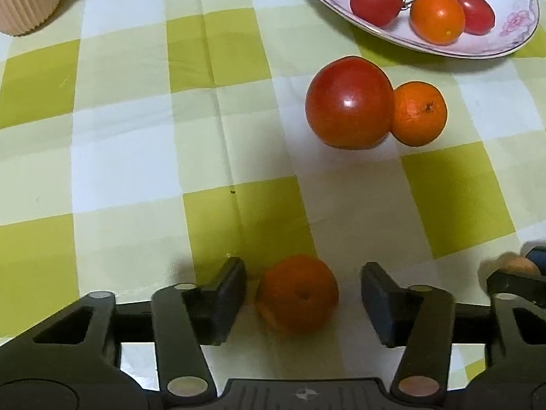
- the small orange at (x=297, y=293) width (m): 0.033
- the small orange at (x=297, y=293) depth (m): 0.140
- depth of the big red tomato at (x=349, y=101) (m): 0.169
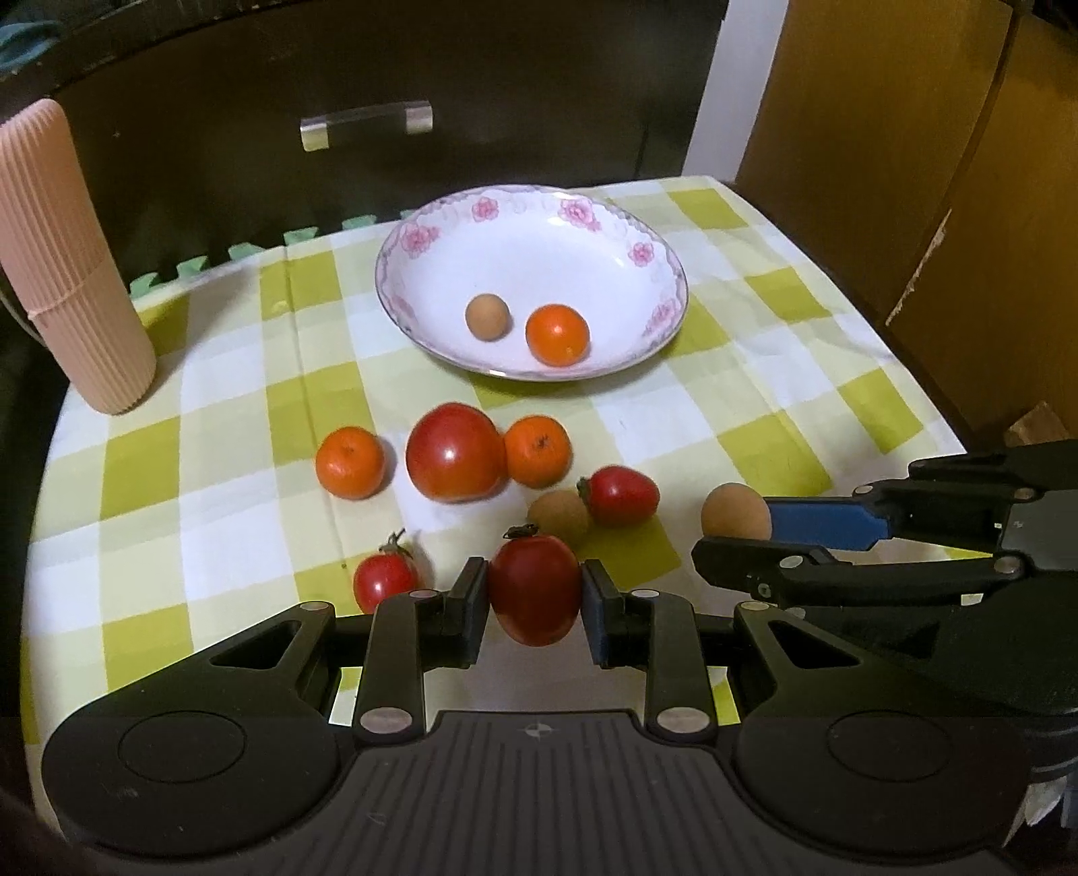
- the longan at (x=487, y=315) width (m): 0.024
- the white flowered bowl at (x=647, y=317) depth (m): 0.285
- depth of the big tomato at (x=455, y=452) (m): 0.204
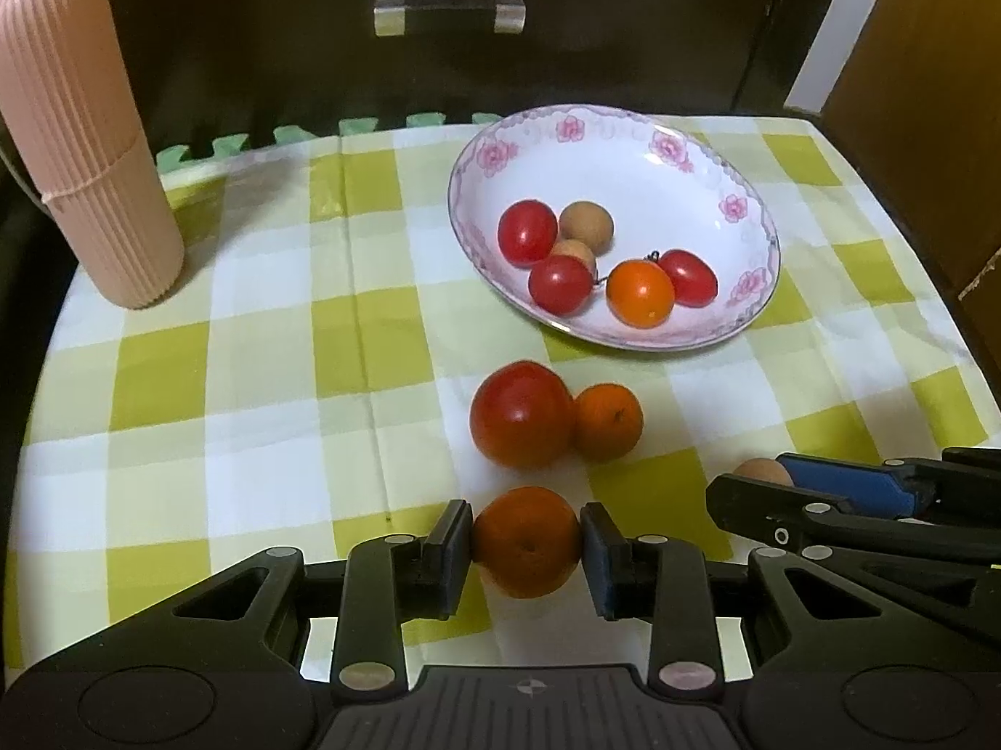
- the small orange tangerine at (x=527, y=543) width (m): 0.029
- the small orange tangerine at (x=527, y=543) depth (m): 0.138
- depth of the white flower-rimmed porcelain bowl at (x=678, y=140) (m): 0.311
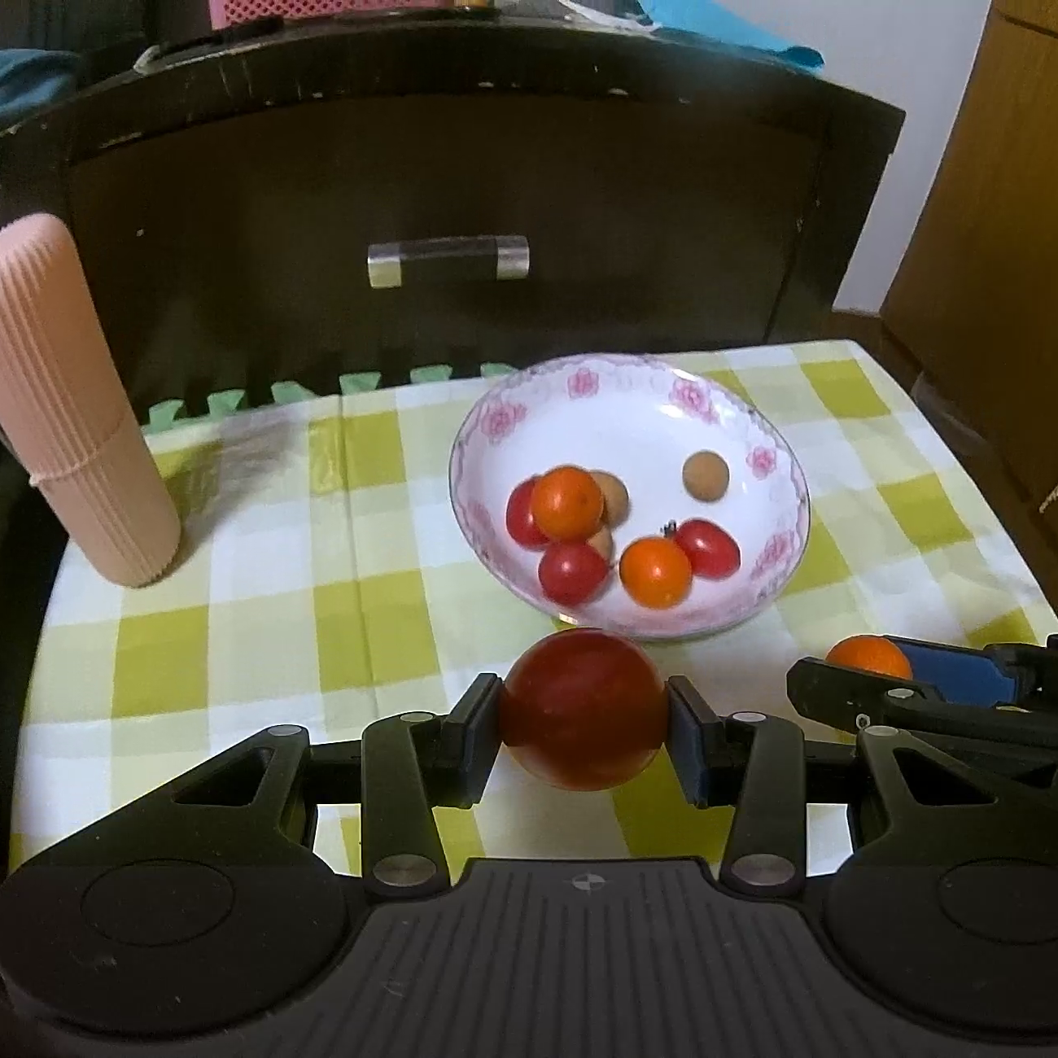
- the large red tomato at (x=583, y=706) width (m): 0.038
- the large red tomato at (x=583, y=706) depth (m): 0.129
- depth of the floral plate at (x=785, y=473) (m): 0.314
